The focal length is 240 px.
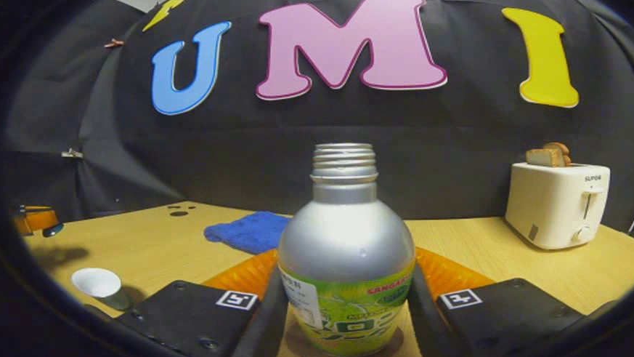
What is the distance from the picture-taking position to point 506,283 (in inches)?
2.54

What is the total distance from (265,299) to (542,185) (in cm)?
38.1

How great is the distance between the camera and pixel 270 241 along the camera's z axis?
37.0cm

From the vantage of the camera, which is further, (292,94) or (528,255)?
(292,94)

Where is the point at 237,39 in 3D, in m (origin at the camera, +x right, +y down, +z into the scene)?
(-0.200, -0.357, 0.425)

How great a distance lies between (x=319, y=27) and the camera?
368 mm

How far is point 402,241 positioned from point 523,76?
0.462m

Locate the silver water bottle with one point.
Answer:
(346, 259)

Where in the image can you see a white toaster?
[558,203]

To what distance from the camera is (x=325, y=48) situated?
1.240ft

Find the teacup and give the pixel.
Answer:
[98,286]

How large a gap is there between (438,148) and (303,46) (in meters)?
0.347

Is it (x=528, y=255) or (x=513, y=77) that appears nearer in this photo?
(x=528, y=255)

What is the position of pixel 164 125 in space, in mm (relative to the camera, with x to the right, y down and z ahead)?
(-423, -151, 518)

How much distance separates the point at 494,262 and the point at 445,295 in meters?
0.274

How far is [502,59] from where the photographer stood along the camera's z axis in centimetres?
27.2

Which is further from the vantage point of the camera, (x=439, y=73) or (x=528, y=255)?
(x=439, y=73)

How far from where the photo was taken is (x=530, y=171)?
0.858 ft

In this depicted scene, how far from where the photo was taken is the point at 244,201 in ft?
1.866

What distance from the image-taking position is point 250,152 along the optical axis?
503 millimetres
